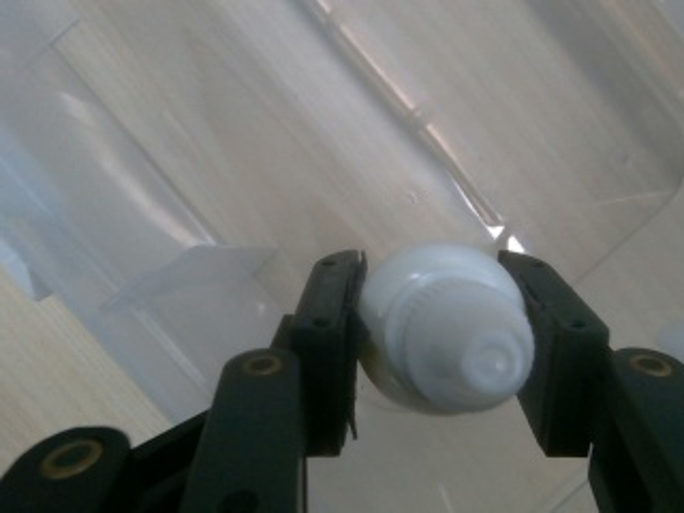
Q: Give me the range from the camera to the small white ribbed plastic bottle at (449, 325). [m] Use a full sentence.
A: Along the camera's viewing axis, the small white ribbed plastic bottle at (449, 325) is 0.069 m out.
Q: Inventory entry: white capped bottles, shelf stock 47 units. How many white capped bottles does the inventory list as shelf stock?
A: 47 units
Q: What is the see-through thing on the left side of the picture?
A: It looks like a piece of clear plastic, perhaps part of a container.
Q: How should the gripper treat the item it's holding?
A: Hold it gently but firmly and keep it upright, so it isn't crushed and nothing leaks out.
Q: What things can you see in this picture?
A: A white bottle with a ribbed cap, black gripper fingers, clear plastic containers and a pale wood-grain surface.
